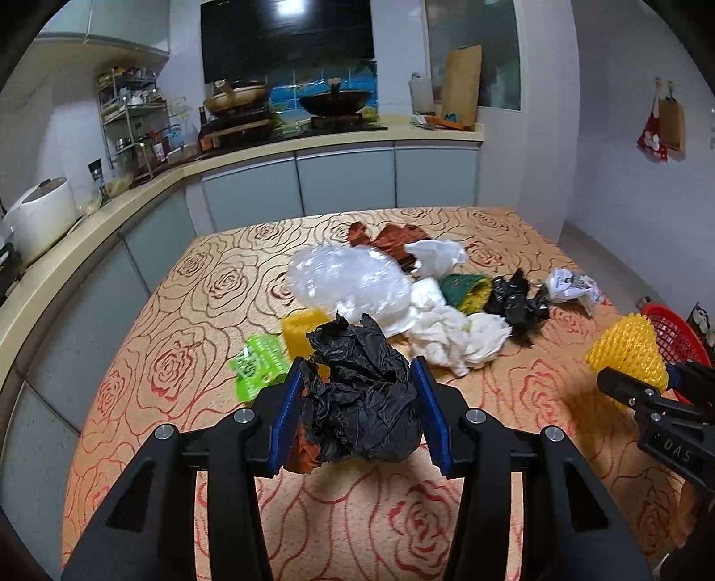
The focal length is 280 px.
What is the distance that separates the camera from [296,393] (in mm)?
92

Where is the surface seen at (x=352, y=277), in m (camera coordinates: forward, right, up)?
(0.191, -0.003, 0.013)

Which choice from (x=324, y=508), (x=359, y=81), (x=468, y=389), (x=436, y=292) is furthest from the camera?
(x=359, y=81)

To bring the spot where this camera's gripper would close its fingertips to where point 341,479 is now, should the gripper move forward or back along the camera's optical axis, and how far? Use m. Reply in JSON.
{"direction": "forward", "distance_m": 0.022}

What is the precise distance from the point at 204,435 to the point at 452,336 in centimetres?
17.4

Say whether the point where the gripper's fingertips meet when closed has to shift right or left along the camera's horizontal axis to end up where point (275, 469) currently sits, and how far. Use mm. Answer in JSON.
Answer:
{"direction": "left", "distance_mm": 21}

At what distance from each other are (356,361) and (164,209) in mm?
882

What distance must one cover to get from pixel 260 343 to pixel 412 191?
96.5 cm

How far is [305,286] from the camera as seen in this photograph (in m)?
0.177

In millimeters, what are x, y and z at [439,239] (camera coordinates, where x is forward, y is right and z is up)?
(394, 122, 86)

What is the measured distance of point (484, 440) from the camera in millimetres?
62

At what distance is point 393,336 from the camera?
9.87 inches

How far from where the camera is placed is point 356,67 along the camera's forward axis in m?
1.072

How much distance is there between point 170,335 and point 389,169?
3.019 feet

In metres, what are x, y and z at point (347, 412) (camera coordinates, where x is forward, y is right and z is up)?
(0.102, -0.004, -0.045)

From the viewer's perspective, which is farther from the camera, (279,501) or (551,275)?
(551,275)

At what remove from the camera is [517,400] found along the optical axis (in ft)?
0.603

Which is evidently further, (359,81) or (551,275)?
(359,81)

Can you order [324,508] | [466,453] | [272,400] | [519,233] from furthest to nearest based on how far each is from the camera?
1. [519,233]
2. [324,508]
3. [272,400]
4. [466,453]

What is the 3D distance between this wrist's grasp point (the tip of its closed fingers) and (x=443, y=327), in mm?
98

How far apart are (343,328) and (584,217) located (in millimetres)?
2511

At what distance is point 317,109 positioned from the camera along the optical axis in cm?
93.2

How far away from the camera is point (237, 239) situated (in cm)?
44.7

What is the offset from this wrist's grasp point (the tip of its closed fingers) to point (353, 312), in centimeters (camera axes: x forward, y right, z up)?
(3.6, -0.2, 2.6)

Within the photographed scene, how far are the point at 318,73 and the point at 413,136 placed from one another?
711 millimetres

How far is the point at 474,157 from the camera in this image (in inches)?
37.85

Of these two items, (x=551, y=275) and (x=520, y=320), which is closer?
(x=520, y=320)
